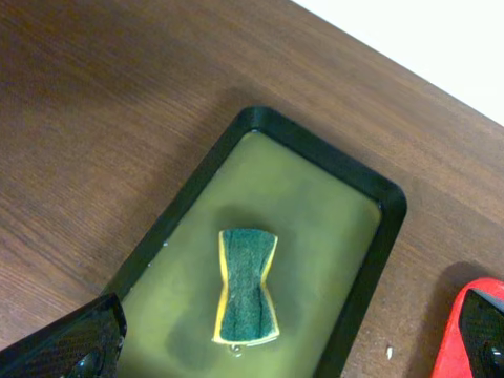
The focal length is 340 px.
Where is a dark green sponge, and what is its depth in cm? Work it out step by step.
Position in the image: (246, 326)
Endpoints: (246, 229), (246, 344)
Size in pixels = 344 - 229 = 115 px
Actual size ≈ 9.3 cm
Distance from the camera = focal length × actual size / size in pixels = 340 × 9.3 / 115 = 27.5 cm
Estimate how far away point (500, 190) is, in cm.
42.5
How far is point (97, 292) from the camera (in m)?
0.285
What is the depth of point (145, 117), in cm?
35.3
